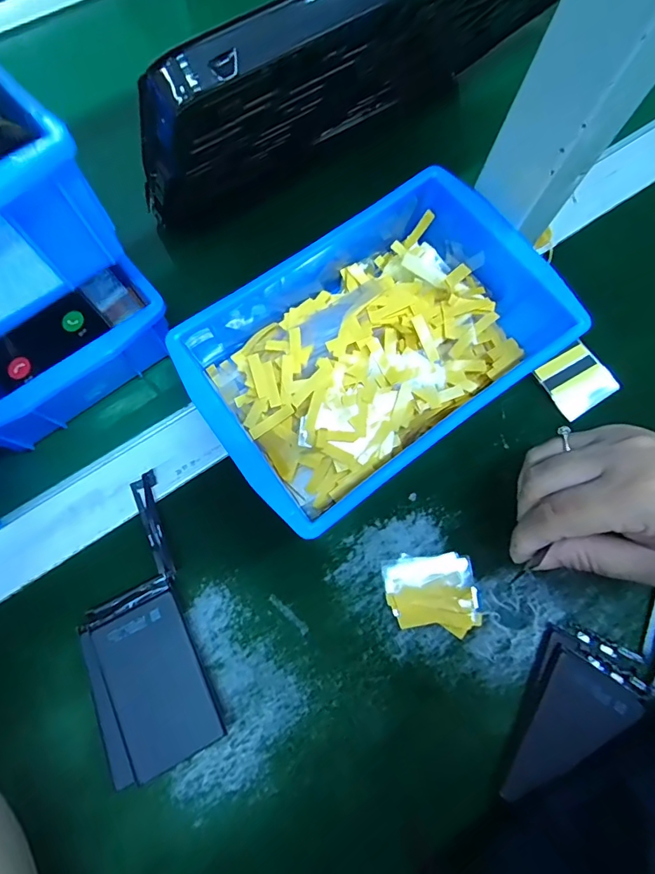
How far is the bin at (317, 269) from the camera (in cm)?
27.7
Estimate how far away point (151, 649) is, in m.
0.243
